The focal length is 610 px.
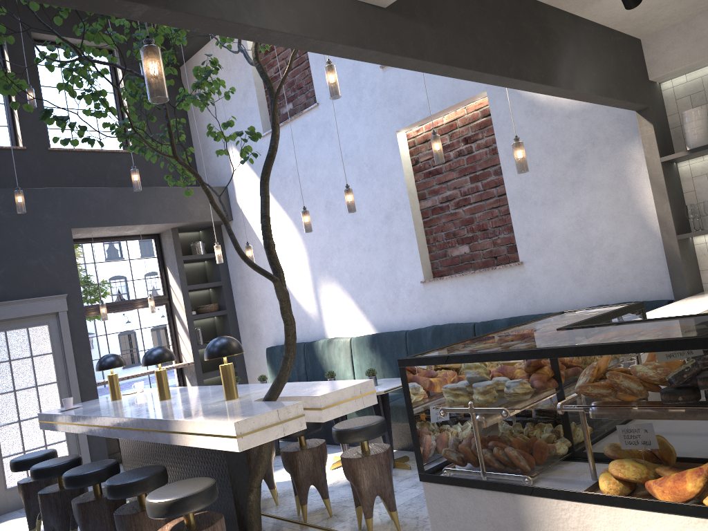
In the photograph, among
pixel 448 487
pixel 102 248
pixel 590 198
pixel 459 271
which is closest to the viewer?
pixel 448 487

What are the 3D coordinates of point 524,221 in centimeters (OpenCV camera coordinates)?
(151, -44, 542)

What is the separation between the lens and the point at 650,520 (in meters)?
1.63

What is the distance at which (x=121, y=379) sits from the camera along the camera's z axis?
7797 millimetres

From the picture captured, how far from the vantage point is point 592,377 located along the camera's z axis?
1.71 m

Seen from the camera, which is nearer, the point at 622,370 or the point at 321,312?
the point at 622,370

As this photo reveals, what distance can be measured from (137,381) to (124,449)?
3208 mm

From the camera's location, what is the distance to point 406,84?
6.25 meters

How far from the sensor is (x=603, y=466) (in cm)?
172

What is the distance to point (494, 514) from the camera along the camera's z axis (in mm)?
2009

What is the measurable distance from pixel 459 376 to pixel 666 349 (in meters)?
0.68

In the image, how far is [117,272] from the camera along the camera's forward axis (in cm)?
840

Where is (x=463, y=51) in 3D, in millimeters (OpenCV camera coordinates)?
(509, -1022, 2850)

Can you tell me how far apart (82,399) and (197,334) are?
6.34ft

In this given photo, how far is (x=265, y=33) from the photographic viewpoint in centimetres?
211

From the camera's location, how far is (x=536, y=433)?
1862mm

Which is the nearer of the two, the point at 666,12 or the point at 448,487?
the point at 448,487

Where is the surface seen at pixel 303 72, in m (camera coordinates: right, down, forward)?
(-0.62, -2.47, 7.62)

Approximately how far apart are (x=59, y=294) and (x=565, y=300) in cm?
557

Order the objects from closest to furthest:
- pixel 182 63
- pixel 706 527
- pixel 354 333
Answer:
1. pixel 706 527
2. pixel 354 333
3. pixel 182 63

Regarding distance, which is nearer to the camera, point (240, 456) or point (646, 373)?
point (646, 373)

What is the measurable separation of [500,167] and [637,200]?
1.37m

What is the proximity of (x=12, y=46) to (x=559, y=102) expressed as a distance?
273 inches
